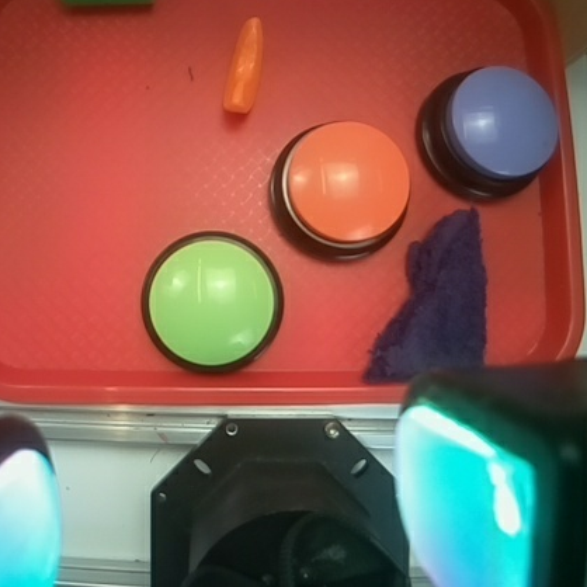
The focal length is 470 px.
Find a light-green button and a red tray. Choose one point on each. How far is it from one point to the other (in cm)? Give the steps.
Light-green button: at (211, 301), depth: about 25.7 cm
Red tray: at (59, 216), depth: about 29.4 cm
Offset across the image: about 11.2 cm
Depth offset = 29.4 - 25.7 = 3.7 cm
Straight-line distance = sqrt(offset across the image^2 + depth offset^2) = sqrt(11.2^2 + 3.7^2) = 11.8 cm
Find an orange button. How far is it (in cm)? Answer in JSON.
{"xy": [346, 184], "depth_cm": 26.4}
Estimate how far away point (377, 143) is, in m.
0.27
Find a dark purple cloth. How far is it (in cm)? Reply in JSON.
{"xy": [436, 298], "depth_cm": 27.4}
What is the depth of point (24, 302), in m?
0.29
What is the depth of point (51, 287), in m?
0.29
